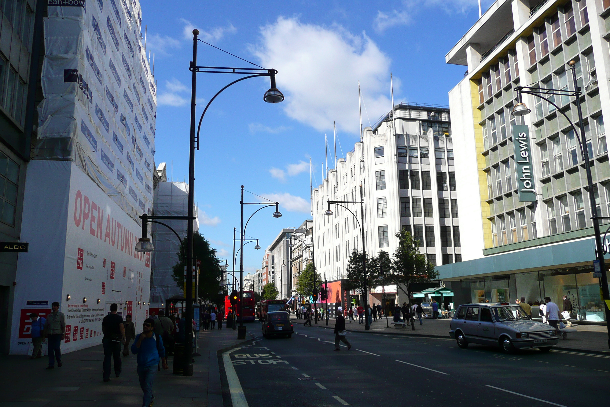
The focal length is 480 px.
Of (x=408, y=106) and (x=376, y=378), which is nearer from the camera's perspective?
(x=376, y=378)

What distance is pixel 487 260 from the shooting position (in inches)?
1346

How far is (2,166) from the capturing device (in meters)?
16.5

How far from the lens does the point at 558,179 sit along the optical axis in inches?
1189

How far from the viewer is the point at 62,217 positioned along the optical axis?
60.0 feet

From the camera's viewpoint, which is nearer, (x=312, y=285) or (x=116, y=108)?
(x=116, y=108)

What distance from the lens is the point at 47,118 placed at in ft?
62.1

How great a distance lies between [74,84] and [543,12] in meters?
28.1

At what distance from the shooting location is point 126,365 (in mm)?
15102

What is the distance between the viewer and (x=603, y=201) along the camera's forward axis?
26.7 m

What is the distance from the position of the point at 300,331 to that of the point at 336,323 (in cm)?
1968

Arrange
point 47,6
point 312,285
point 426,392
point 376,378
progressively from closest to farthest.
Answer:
point 426,392 < point 376,378 < point 47,6 < point 312,285

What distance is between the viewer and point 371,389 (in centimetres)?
1075

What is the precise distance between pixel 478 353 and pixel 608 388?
25.4ft

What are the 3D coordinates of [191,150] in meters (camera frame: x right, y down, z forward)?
(-3.17, -1.48, 13.46)

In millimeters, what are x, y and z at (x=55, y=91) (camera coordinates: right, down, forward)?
(-9999, -4473, 19250)

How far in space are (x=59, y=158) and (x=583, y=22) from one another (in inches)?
1134

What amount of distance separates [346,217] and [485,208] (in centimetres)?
3552

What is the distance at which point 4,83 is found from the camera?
16562 millimetres

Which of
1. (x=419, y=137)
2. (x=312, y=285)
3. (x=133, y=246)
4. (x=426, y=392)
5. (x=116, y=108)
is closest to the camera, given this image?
(x=426, y=392)

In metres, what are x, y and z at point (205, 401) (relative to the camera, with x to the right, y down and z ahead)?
(-1.90, 3.78, 9.16)

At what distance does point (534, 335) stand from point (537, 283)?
17.7 meters
